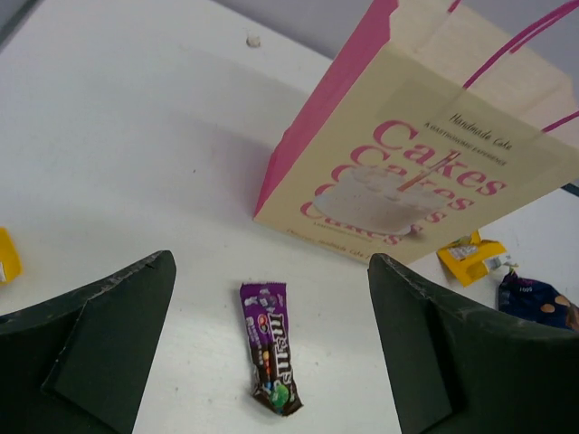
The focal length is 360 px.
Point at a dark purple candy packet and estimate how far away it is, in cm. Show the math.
Pixel: (264, 305)
Opposite edges: (261, 283), (279, 413)
Apparent size = √((279 - 261)² + (413 - 283)²) = 131 px
Physical size ≈ 13.1 cm
Distance from the camera = focal length · physical size / apparent size = 360 · 13.1 / 131 = 36.0 cm
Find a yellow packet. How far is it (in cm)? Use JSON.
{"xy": [471, 257], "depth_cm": 53.4}
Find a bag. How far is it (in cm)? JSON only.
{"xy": [421, 140], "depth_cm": 27.4}
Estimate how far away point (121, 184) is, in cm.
39.5
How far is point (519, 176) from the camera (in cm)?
29.2
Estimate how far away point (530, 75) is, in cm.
29.9
